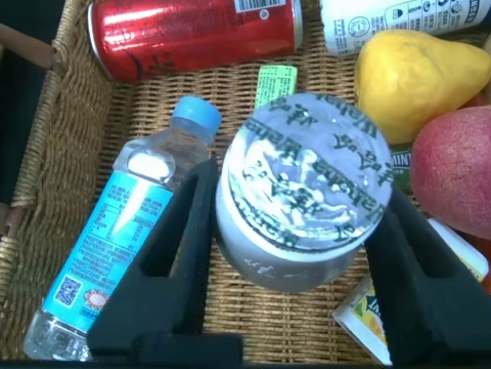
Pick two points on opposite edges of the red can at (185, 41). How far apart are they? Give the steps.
Actual size ≈ 15.1 cm
Edges: (90, 41), (301, 41)
Apparent size = 301 − 90 = 211 px
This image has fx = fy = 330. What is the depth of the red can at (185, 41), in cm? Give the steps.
Depth = focal length × actual size ÷ apparent size = 330 × 15.1 ÷ 211 = 23.6 cm
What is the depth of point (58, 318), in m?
0.17
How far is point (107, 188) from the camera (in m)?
0.20
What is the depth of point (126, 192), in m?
0.19
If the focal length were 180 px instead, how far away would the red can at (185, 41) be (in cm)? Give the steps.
Depth = focal length × actual size ÷ apparent size = 180 × 15.1 ÷ 211 = 12.9 cm
